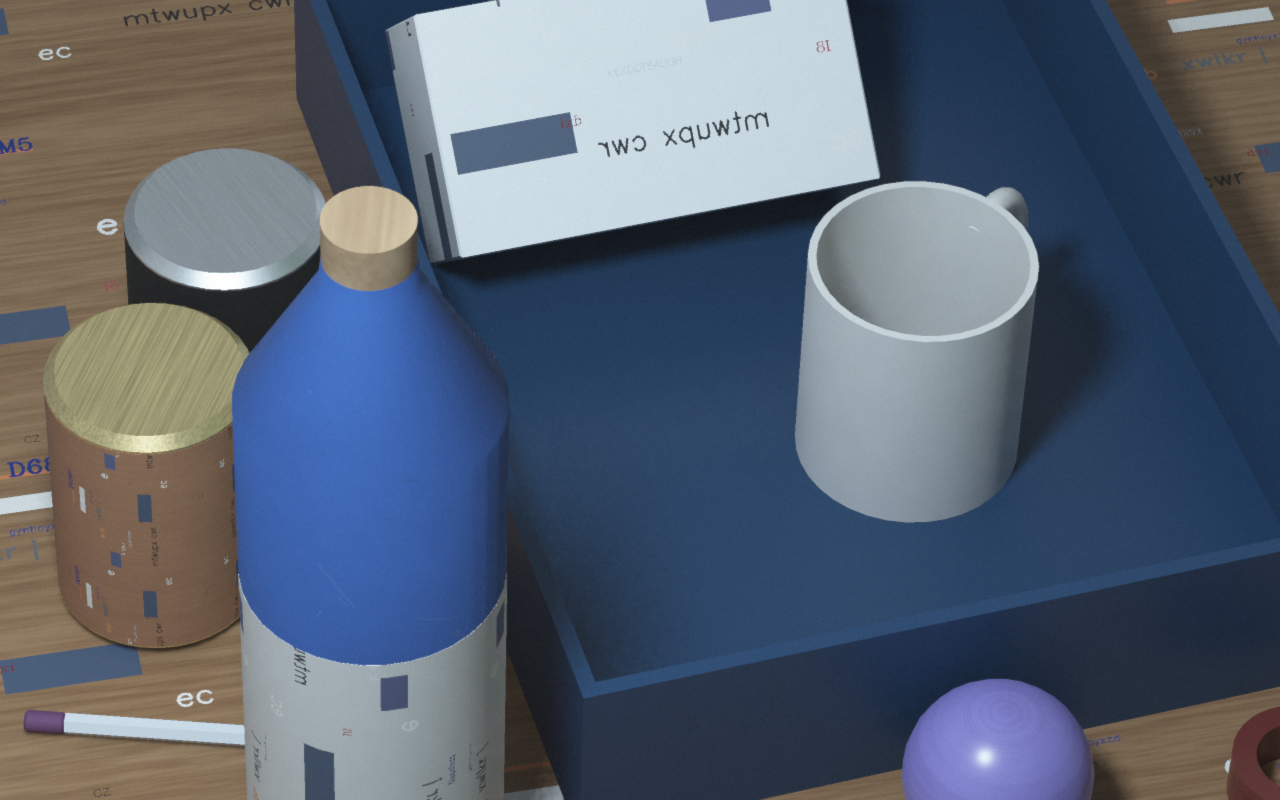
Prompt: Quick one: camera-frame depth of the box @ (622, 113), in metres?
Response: About 1.97 m.

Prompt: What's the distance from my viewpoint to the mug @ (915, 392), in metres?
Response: About 1.87 m.

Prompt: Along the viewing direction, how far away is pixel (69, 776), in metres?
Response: About 1.83 m.

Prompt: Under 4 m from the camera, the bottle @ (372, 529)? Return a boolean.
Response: True

